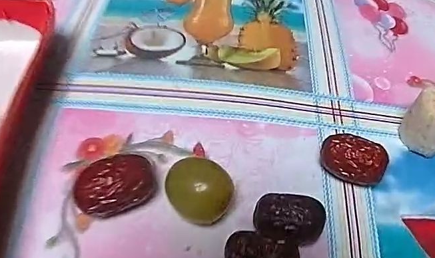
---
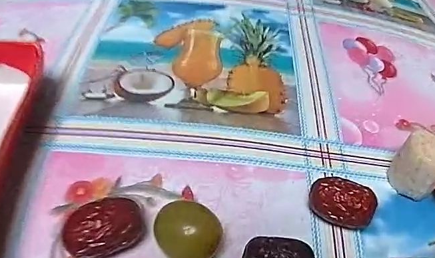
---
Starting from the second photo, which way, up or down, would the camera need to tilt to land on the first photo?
Down
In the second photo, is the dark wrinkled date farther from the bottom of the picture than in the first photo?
No
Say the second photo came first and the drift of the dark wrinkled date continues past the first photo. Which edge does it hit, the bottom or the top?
The top
